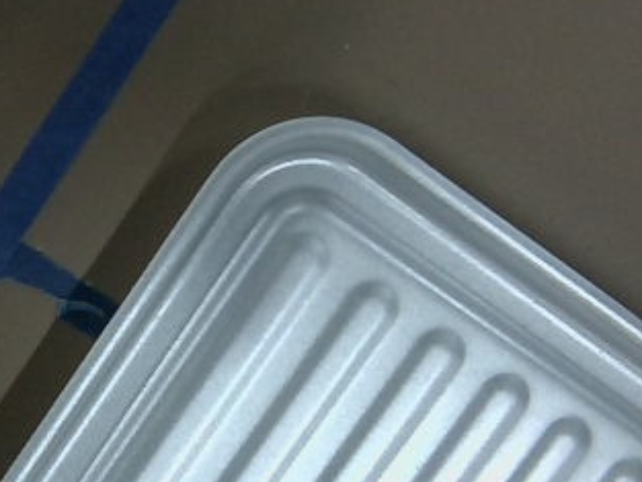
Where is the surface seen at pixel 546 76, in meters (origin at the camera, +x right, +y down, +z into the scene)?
(0.050, -0.036, 0.220)

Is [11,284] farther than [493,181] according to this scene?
No

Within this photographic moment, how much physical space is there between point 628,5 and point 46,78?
129mm

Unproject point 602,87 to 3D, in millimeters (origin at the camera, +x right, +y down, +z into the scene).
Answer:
(63, -34, 224)

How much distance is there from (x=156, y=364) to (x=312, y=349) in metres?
0.036

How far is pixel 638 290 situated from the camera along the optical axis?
0.764 feet

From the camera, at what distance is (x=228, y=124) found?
0.676 feet

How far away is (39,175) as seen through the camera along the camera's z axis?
0.653 feet

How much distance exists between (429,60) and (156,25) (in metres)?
0.060

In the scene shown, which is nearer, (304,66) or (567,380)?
(304,66)

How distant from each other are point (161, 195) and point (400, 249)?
0.181 feet

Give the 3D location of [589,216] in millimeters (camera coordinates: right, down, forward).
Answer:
(62, -5, 227)

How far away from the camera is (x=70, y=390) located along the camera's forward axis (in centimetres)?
19.7

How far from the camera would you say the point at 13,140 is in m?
0.197

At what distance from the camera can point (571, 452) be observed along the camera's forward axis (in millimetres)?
233

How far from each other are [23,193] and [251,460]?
79 millimetres

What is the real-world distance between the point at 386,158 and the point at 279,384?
0.056 meters

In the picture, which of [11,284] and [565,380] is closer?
[11,284]

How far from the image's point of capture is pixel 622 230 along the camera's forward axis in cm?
23.0

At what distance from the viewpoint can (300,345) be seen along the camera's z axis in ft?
0.705

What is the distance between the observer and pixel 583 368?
0.755ft
